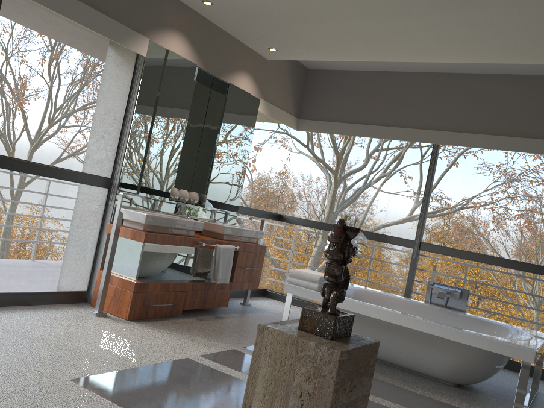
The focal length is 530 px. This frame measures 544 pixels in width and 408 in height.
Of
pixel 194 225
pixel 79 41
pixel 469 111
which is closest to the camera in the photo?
pixel 194 225

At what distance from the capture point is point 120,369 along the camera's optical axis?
3078mm

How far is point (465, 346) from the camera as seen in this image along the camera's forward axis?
3992mm

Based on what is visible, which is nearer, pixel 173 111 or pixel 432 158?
pixel 173 111

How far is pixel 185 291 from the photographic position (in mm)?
4772

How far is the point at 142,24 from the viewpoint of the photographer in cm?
449

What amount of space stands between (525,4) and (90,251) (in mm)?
6181

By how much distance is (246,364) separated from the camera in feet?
12.1

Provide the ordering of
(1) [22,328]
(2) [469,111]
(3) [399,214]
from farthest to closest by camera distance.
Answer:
(3) [399,214] → (2) [469,111] → (1) [22,328]

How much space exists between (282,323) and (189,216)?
10.9 feet

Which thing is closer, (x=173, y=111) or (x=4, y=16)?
(x=173, y=111)

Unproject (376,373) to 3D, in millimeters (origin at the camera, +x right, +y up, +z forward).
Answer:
(806, -1314, 4149)

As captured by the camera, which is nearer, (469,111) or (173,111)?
(173,111)

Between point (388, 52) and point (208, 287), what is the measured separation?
281 cm

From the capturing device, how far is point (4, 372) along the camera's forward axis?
2692mm

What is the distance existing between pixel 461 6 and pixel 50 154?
419 cm

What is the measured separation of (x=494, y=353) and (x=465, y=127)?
2.70 meters

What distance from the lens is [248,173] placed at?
8229 millimetres

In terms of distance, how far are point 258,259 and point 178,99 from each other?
1878 mm

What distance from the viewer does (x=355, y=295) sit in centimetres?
527

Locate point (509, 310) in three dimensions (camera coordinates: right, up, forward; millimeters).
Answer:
(22660, -10093, 51076)

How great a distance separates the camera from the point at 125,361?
324 cm

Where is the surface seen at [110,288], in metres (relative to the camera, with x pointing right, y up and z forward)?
(-1.32, -0.69, 4.37)
